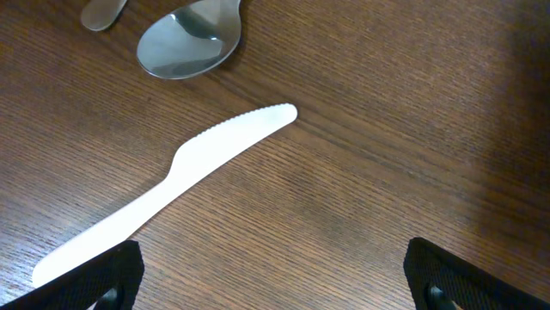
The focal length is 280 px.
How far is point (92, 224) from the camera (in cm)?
16.1
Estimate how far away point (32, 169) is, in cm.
16.3
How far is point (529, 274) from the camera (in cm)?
15.7
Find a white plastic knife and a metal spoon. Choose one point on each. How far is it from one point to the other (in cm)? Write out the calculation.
White plastic knife: pixel (218, 145), depth ~ 16.0 cm
Metal spoon: pixel (190, 41), depth ~ 15.0 cm
Gap in the image plane ~ 5.7 cm
Depth gap = 16.0 - 15.0 = 1.0 cm
Total distance = sqrt(gap in the image plane**2 + depth gap**2) = sqrt(5.7**2 + 1.0**2) = 5.8 cm
